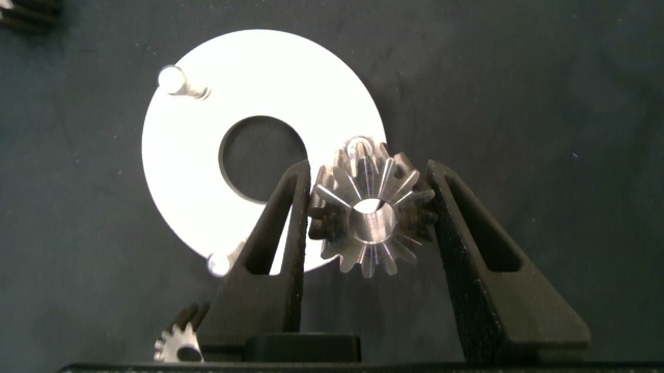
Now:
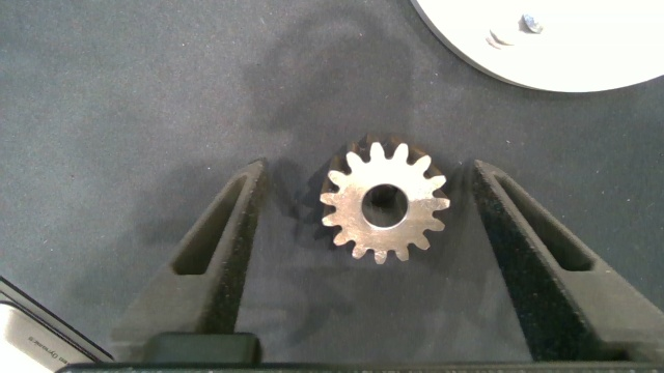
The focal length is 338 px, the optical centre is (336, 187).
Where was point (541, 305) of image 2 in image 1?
on the gripper
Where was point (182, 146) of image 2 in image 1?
[90, 322]
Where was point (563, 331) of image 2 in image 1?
on the gripper
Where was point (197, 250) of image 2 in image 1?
on the gripper
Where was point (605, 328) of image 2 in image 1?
on the gripper
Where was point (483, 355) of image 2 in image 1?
out of view
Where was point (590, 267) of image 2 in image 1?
on the gripper
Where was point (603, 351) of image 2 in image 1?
on the gripper
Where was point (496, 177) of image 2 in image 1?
on the gripper
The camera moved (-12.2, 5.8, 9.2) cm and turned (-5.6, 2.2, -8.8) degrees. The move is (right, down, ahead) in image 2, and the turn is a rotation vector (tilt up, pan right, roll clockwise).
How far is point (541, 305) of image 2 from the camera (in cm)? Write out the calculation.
Same point in image 1: it moves with the camera, so can't triangulate
Depth by eye ≈ 7.9 cm
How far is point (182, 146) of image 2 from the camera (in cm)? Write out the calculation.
Same point in image 1: (90, 322)
Lens distortion: small
Corrected for the turn = (90, 322) rotated by (5.6, -2.2, 8.8) degrees = (62, 249)
Parallax in x = 62 - 182 = -120 px
Pixels from centre = 62 - 336 = -274 px
Depth = (focal length · move right - pixels from centre · move ahead) / parallax = (338 · (-12.2) - (-274) · 9.2) / (-120) = (-4123.6 - (-2520.8)) / (-120) = -1602.8 / (-120) = 13.4 cm
